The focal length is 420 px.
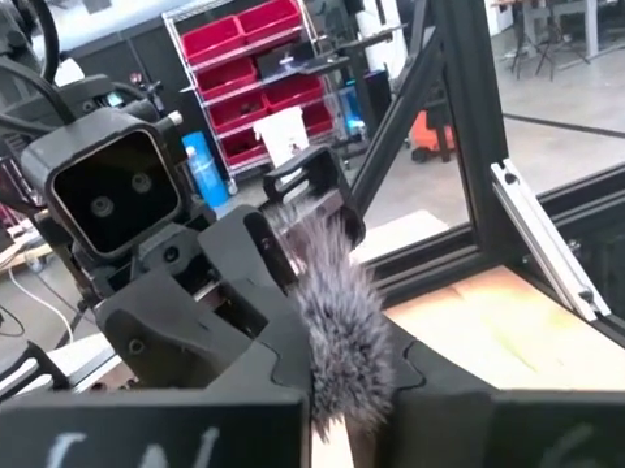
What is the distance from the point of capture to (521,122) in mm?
3250

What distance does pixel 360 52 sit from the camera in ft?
11.23

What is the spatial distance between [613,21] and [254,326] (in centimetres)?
518.8

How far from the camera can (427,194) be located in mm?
2767

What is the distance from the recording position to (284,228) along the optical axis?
18.6cm

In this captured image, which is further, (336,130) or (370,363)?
(336,130)

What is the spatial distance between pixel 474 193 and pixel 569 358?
166 millimetres

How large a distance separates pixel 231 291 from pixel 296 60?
3.70 meters

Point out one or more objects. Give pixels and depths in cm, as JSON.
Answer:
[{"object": "fluffy grey tuft", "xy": [341, 329], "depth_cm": 8.2}]

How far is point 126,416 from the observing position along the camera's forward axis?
0.110 feet

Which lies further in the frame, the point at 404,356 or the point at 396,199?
the point at 396,199

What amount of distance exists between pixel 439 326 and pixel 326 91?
11.442 feet

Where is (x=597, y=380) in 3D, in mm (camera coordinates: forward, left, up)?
(295, -193, -100)

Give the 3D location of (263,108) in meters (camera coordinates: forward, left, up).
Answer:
(3.640, 0.428, 1.086)

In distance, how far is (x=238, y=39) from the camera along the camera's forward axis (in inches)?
137.30

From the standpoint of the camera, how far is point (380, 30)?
3.52 metres

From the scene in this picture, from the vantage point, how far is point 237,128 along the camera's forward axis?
143.58 inches

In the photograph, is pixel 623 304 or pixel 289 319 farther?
pixel 623 304
